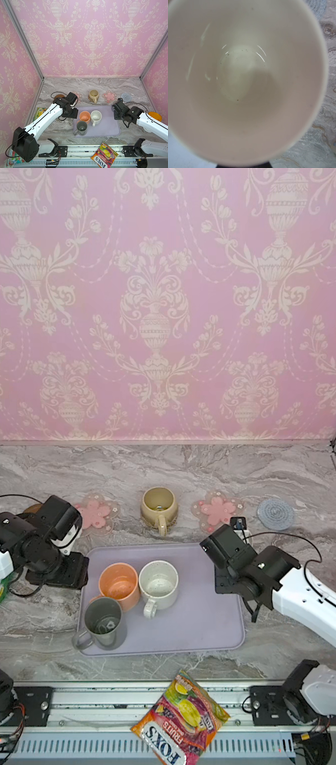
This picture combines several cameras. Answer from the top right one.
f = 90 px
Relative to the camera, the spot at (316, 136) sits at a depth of 23 centimeters.
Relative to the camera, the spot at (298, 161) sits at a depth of 23 centimeters.
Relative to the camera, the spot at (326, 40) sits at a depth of 25 centimeters.
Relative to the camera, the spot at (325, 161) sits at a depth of 24 centimeters.
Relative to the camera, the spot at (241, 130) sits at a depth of 7 centimeters.
